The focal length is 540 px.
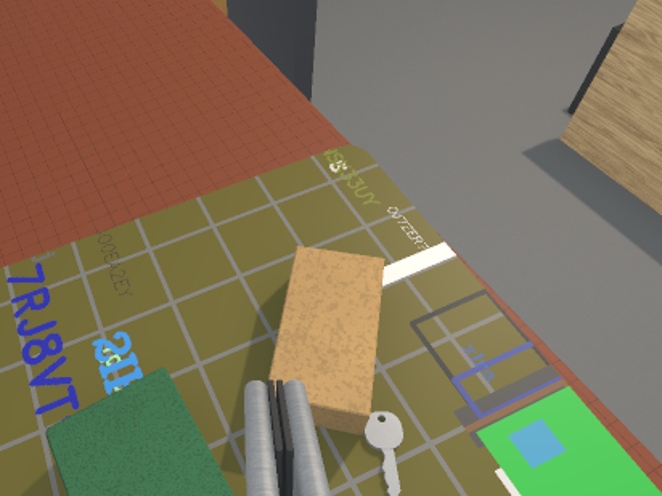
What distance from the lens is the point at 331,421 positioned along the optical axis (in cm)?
27.1

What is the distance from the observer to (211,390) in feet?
0.94

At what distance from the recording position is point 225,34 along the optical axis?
493 millimetres

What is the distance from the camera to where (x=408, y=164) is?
4.907 ft

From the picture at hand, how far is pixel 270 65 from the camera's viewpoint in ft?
1.54

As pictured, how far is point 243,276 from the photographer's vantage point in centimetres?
33.3

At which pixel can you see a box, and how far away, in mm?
(331,334), 282 mm

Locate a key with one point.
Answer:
(386, 442)

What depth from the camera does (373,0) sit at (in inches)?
78.17
